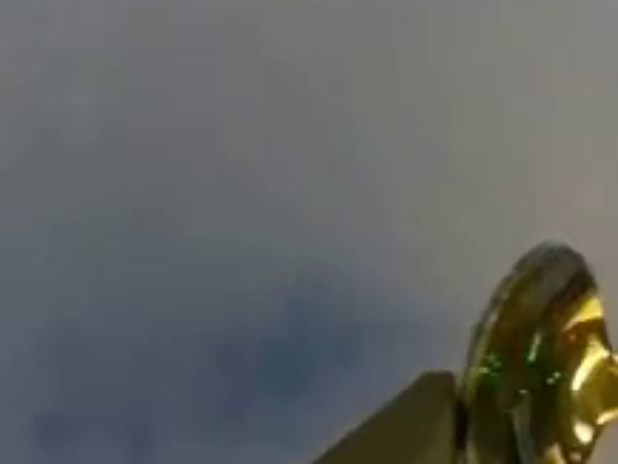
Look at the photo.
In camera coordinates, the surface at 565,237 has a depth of 0.192 m.
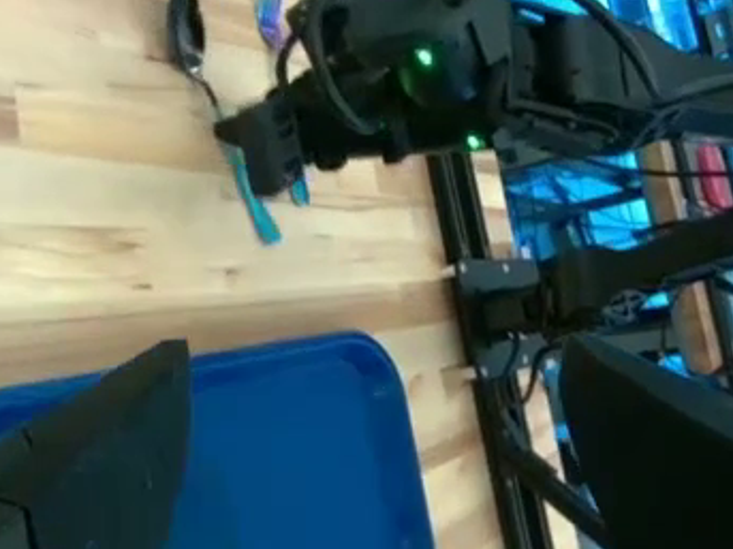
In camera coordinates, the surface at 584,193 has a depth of 3.044 m.
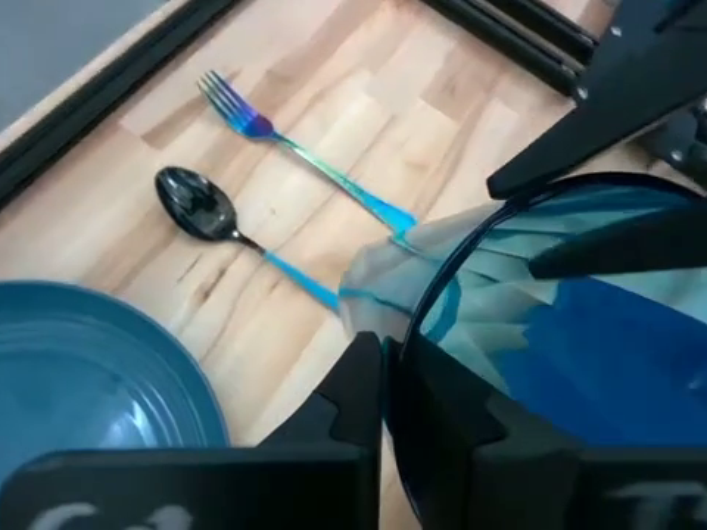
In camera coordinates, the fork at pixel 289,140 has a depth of 0.394 m.
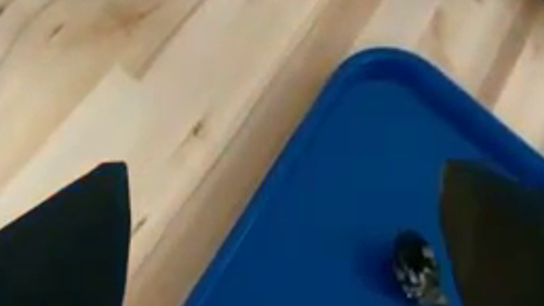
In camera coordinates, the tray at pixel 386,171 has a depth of 0.532 m.
